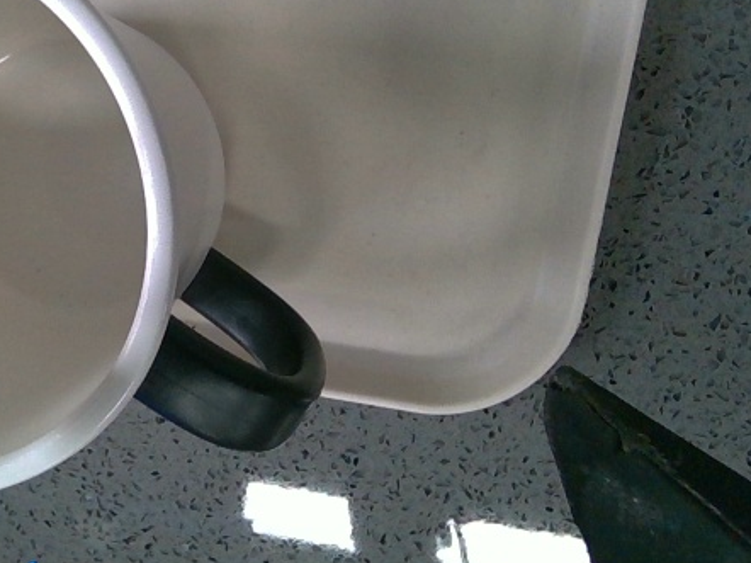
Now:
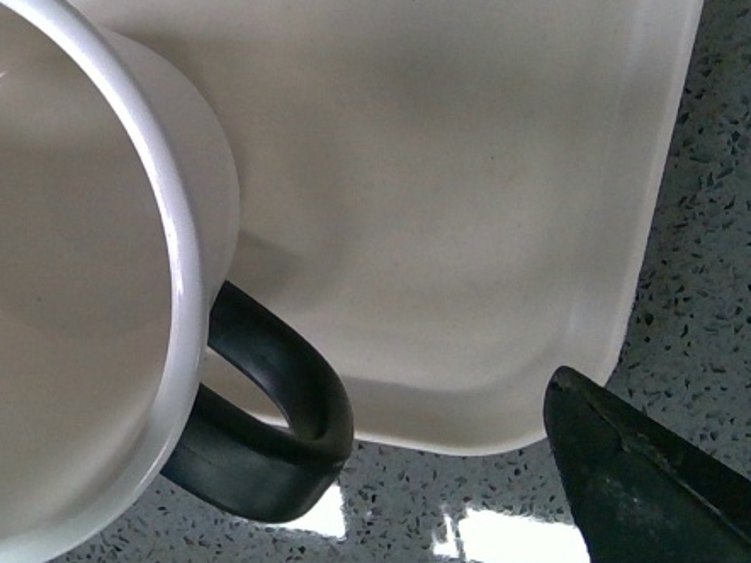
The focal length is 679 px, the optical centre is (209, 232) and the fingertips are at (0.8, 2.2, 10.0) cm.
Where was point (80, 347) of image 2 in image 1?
[75, 315]
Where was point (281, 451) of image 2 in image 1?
[255, 383]
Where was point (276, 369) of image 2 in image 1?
[256, 329]
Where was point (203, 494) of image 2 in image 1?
[185, 422]
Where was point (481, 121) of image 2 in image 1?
[450, 98]
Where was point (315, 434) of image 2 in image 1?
[288, 373]
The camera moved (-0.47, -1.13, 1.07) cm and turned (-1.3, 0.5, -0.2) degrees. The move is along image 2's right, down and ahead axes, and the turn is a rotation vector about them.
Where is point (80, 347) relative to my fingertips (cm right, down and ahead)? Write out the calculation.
Match in image 1: (75, 315)
Lens distortion: small
Without the rotation = (75, 315) rotated by (1.3, -0.5, 0.2) degrees = (69, 299)
Disparity in y = 299 − 347 = -48 px
Pixels from centre = 299 − 232 = 67 px
Depth = (focal length × move down − pixels from centre × move ahead) ÷ disparity = (679 × (-1.13) − 67 × 1.07) ÷ (-48) = (-767.27 − 71.69) ÷ (-48) = -838.96 ÷ (-48) = 17.5 cm
Right of the camera = (x − centre x) × depth ÷ focal length = (80 − 209) × 17.5 ÷ 679 = -3.3 cm
Down from the camera = (y − centre y) × depth ÷ focal length = (347 − 232) × 17.5 ÷ 679 = 3.0 cm
Offset = (right, down, depth) − fingertips = (-3.3, 3.0, 17.5) − (0.8, 2.2, 10.0) = (-4.1, 0.8, 7.5) cm
Is that point where the fingertips would close? no
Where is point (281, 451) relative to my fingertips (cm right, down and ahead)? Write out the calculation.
Match in image 1: (255, 383)
Lens distortion: small
Without the rotation = (255, 383) rotated by (1.3, -0.5, 0.2) degrees = (248, 367)
Disparity in y = 367 − 451 = -84 px
Pixels from centre = 367 − 232 = 135 px
Depth = (focal length × move down − pixels from centre × move ahead) ÷ disparity = (679 × (-1.13) − 135 × 1.07) ÷ (-84) = (-767.27 − 144.45) ÷ (-84) = -911.72 ÷ (-84) = 10.9 cm
Right of the camera = (x − centre x) × depth ÷ focal length = (281 − 209) × 10.9 ÷ 679 = 1.2 cm
Down from the camera = (y − centre y) × depth ÷ focal length = (451 − 232) × 10.9 ÷ 679 = 3.5 cm
Offset = (right, down, depth) − fingertips = (1.2, 3.5, 10.9) − (0.8, 2.2, 10.0) = (0.4, 1.3, 0.9) cm
Is that point where the fingertips would close? maybe
